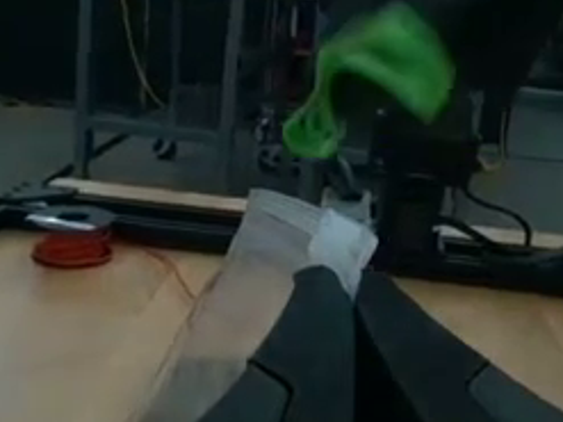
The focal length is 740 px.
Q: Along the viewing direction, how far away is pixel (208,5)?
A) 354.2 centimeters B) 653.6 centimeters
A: A) 354.2 centimeters
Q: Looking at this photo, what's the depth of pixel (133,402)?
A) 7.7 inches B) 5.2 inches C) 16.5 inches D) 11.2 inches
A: C) 16.5 inches
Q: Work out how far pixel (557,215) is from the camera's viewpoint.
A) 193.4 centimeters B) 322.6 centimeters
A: B) 322.6 centimeters
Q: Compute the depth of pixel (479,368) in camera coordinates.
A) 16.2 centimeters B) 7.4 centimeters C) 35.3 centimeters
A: B) 7.4 centimeters
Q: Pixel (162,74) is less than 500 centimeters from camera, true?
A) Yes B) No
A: A) Yes
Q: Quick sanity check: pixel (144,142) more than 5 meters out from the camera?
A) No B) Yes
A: A) No
